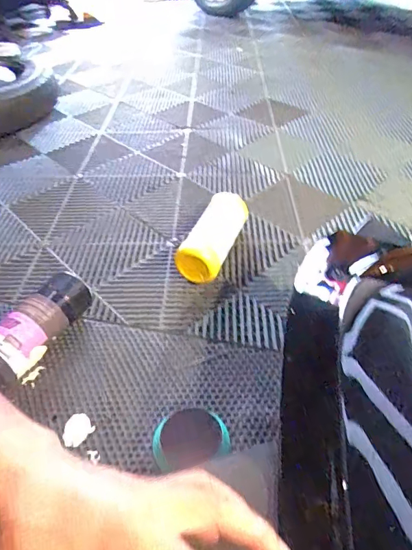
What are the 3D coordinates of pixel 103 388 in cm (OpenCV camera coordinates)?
(-14.9, 16.5, 62.2)

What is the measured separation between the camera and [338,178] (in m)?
1.09

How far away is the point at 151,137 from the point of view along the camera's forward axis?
125.6 cm

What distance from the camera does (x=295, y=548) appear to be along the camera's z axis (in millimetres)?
477

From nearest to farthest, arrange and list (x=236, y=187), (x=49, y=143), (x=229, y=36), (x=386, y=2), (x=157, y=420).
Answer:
1. (x=157, y=420)
2. (x=236, y=187)
3. (x=49, y=143)
4. (x=386, y=2)
5. (x=229, y=36)

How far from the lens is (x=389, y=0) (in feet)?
5.96

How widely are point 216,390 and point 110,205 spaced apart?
1.930 ft

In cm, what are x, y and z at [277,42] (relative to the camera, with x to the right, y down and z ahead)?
(34.9, -112.5, 191.5)

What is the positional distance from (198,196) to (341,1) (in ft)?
5.41

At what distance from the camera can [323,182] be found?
109.2cm

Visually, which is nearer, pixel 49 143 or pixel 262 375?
pixel 262 375

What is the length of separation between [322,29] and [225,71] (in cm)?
60.7

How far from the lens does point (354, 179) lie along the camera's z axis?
1.08 meters

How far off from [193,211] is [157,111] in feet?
1.92

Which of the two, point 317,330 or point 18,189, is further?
point 18,189

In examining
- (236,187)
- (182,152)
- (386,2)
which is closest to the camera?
(236,187)

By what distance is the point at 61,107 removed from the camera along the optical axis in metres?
1.54

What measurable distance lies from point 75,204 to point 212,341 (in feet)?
1.92

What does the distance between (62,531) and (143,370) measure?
1.348 ft

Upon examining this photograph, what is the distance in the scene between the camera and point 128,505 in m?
0.24

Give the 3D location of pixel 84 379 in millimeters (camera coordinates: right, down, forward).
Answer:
(-179, 153, 630)

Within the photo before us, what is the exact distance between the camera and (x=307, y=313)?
0.68 metres

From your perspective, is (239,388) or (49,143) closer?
(239,388)
